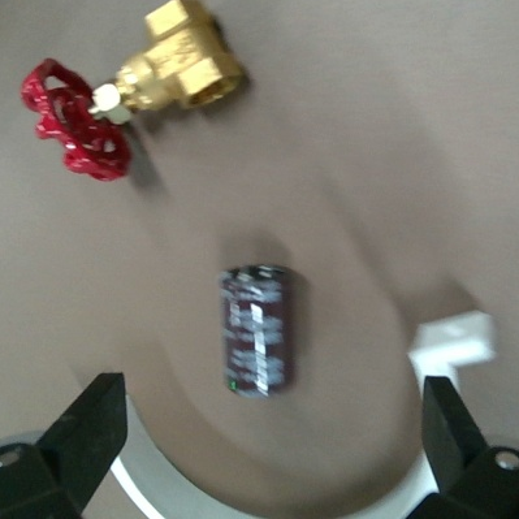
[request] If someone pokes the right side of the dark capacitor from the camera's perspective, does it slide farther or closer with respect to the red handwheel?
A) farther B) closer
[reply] B
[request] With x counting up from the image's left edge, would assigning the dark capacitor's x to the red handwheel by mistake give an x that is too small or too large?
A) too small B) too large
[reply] B
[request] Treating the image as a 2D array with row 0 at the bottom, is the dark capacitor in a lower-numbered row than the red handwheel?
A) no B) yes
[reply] B
